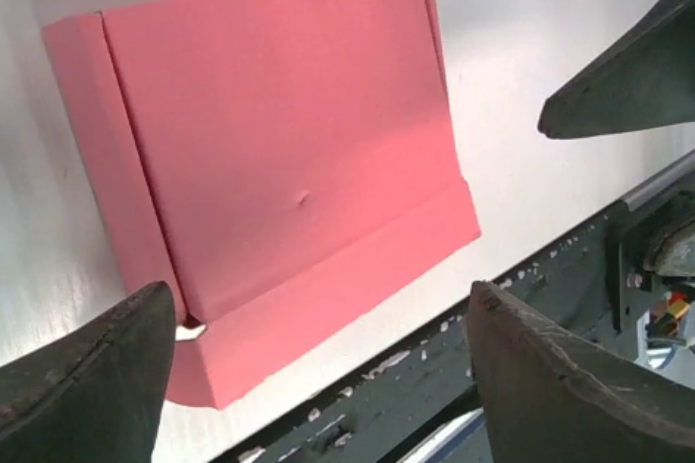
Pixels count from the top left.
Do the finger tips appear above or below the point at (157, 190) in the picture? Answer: below
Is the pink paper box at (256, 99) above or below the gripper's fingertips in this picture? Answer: above
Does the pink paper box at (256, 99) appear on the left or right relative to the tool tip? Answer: left
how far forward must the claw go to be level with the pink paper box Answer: roughly 54 mm
